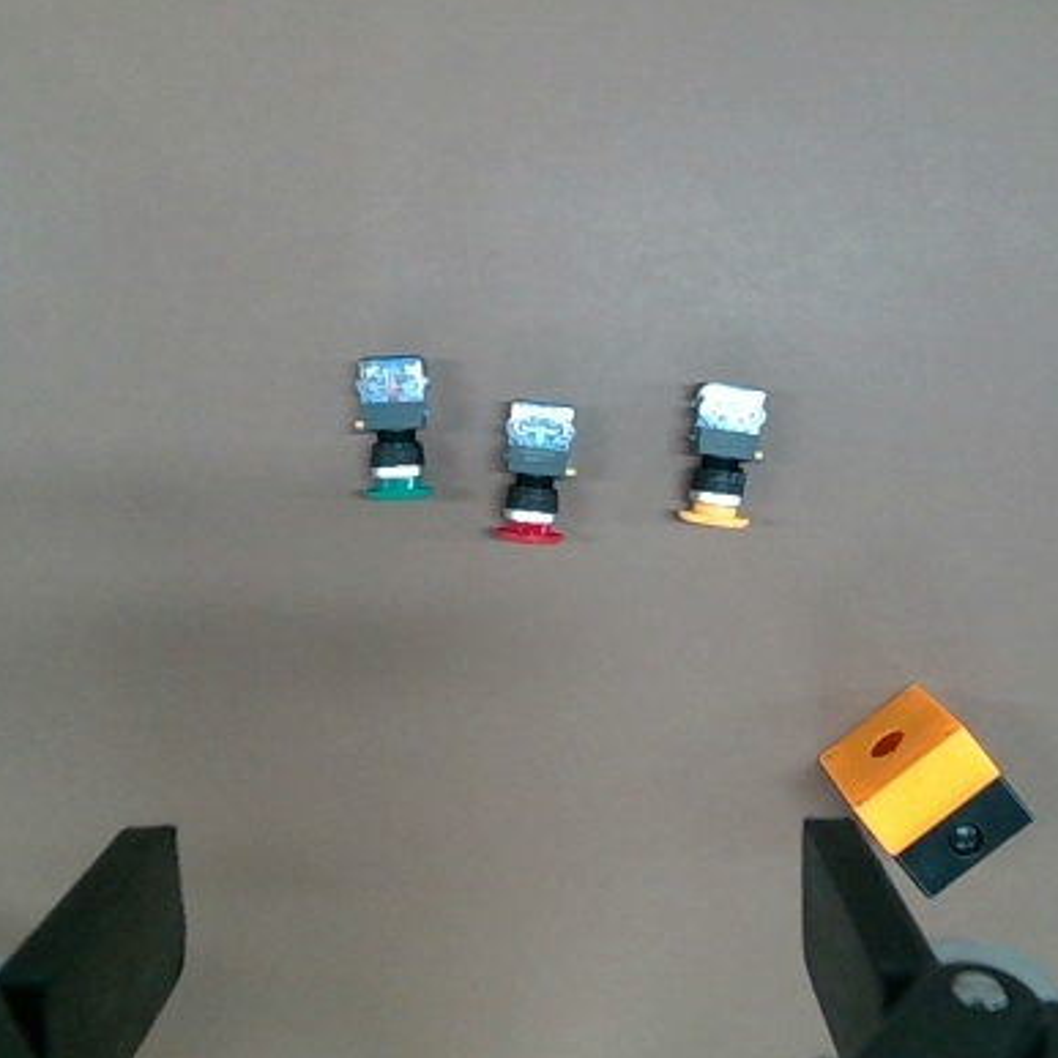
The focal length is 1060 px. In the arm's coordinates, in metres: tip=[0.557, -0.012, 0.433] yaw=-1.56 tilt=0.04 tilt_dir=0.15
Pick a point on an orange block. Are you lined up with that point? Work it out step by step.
Orange block: pixel (911, 764)
Going straight down, the gripper lands at: (538, 505)
Offset right in the picture ≈ 0.192 m
Offset up in the picture ≈ -0.133 m
Picture right, in the arm's axes = (cos(yaw), sin(yaw)) = (cos(-1.56), sin(-1.56)) = (0.011, -1.000)
Picture up, in the arm's axes = (-sin(yaw), cos(yaw)) = (1.000, 0.011)
Move = offset right × picture right + offset up × picture up = 0.192 × (0.011, -1.000) + (-0.133) × (1.000, 0.011) = (-0.131, -0.193) m
Target = tip + move = (0.557, -0.012) + (-0.131, -0.193) = (0.426, -0.205) m
Length of the move = √((-0.131)² + (-0.193)²) = 0.233 m
Lined up (within 0.02 m)? 0.233 ≥ 0.02, so no
